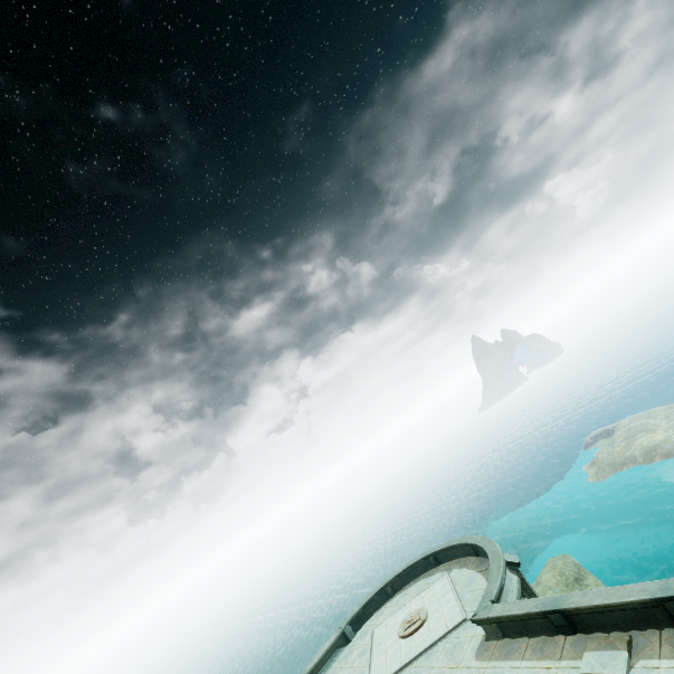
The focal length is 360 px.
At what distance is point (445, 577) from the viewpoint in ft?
68.8

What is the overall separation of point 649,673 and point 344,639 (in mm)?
18058

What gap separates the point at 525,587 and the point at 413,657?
627 centimetres

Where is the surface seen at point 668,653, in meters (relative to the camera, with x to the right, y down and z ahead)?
(8.76, 8.36, 9.12)

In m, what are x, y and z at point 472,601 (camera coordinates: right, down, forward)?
(6.63, 12.98, 17.07)

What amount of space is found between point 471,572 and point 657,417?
1648 inches

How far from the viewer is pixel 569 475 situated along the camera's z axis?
49966mm

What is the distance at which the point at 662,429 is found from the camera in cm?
4160

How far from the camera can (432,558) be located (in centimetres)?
2341

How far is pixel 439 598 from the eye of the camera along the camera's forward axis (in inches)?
755

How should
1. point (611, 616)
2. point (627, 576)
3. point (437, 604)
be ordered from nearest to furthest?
point (611, 616) < point (437, 604) < point (627, 576)

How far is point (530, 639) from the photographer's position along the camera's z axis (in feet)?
41.3

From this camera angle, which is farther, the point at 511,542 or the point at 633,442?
the point at 511,542

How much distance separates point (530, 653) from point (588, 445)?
172 feet

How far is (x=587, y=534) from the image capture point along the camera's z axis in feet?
118

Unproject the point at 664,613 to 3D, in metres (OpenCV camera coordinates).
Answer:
(9.26, 7.82, 9.79)

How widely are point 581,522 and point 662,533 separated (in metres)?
10.4

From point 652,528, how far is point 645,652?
32.6 m

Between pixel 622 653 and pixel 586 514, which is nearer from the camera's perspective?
pixel 622 653

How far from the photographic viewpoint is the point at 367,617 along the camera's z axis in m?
23.1

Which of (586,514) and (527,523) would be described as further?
(527,523)

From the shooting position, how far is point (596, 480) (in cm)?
4325

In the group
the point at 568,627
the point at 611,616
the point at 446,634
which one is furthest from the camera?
the point at 446,634
